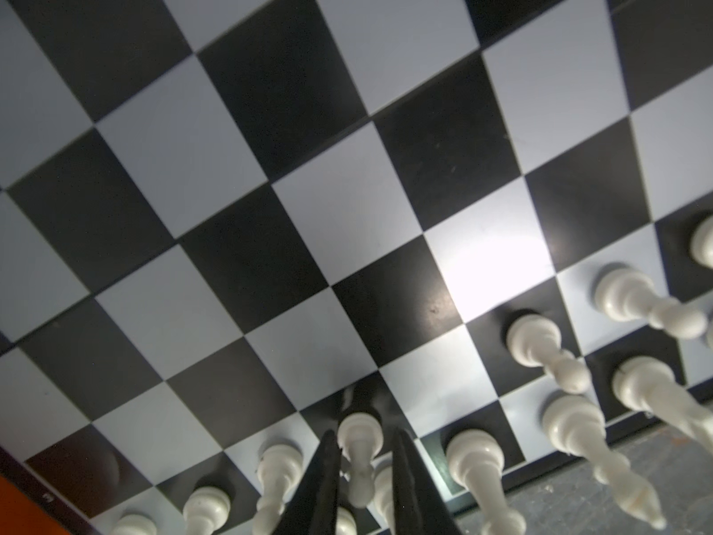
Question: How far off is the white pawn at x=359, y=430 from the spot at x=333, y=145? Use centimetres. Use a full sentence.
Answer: From the spot at x=333, y=145 to the white pawn at x=359, y=430 it is 8.4 cm.

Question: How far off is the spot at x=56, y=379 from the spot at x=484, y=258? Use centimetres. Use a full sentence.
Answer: From the spot at x=484, y=258 to the spot at x=56, y=379 it is 14.2 cm.

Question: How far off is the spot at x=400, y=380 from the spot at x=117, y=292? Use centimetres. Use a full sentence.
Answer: From the spot at x=117, y=292 to the spot at x=400, y=380 it is 9.2 cm.

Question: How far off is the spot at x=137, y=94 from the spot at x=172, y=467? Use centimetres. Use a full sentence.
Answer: From the spot at x=172, y=467 to the spot at x=137, y=94 it is 11.4 cm.

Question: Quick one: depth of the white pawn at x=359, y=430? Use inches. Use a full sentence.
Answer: The white pawn at x=359, y=430 has a depth from the camera of 3.9 in.

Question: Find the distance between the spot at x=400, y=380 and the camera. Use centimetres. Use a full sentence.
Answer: The spot at x=400, y=380 has a depth from the camera of 10.1 cm.

